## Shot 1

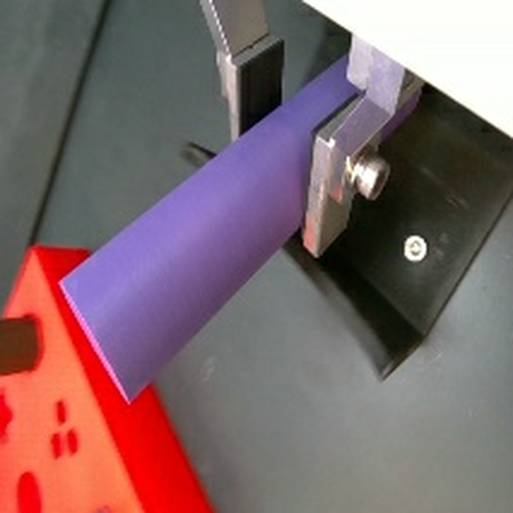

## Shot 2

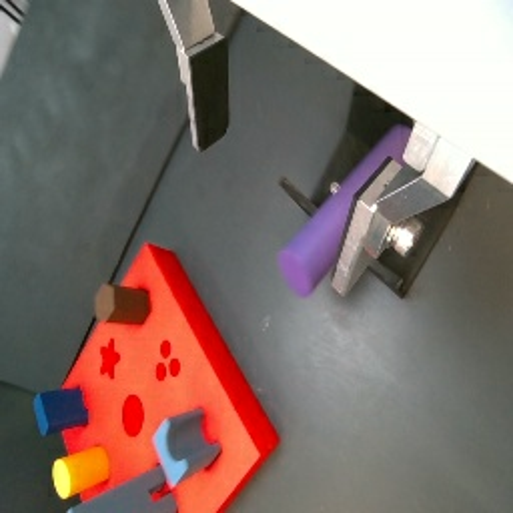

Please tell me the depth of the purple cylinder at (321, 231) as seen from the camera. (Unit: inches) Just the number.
9.0
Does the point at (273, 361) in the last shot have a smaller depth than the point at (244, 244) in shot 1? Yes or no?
No.
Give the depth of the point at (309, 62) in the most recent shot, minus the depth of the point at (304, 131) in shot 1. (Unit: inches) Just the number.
8.8
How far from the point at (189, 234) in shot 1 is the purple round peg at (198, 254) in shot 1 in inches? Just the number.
0.2
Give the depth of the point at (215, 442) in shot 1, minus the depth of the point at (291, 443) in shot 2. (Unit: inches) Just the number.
-2.4
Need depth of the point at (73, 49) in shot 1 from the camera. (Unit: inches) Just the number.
13.4
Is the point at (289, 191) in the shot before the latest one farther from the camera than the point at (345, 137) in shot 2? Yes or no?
No.
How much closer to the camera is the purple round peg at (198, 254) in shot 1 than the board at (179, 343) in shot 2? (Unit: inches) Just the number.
8.9
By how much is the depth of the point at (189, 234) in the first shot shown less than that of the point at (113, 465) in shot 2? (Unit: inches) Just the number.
9.9
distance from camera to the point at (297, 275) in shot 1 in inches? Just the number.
9.2
